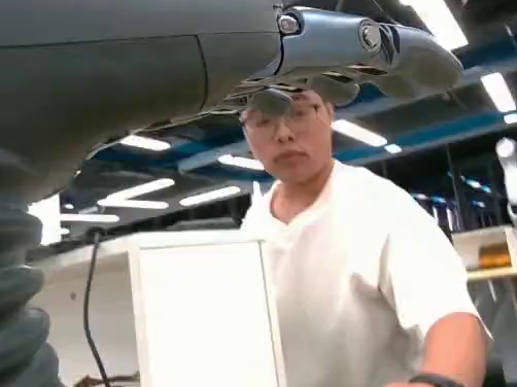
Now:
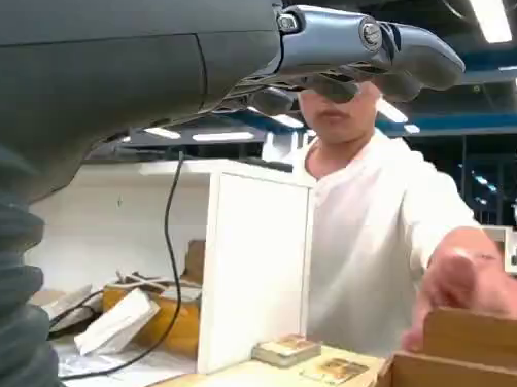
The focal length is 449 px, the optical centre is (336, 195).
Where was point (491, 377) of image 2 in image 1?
out of view
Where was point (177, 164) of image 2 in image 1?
[93, 249]
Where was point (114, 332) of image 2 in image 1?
out of view
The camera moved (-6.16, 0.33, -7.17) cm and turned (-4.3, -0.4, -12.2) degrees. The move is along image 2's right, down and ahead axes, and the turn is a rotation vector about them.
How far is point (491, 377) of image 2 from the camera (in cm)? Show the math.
In image 1: out of view, so can't triangulate
Estimated depth: about 19.8 cm
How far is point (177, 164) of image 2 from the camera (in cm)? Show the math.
In image 1: (93, 249)
Lens distortion: small
Without the rotation = (93, 249) rotated by (4.3, 0.4, 12.2) degrees = (95, 163)
Parallax in x = 95 - 177 = -82 px
Pixels from centre = 95 - 336 = -241 px
Depth = (focal length * move right - pixels from centre * move ahead) / parallax = (449 * (-6.16) - (-241) * (-7.17)) / (-82) = (-2765.84 - 1727.97) / (-82) = -4493.81 / (-82) = 54.8 cm
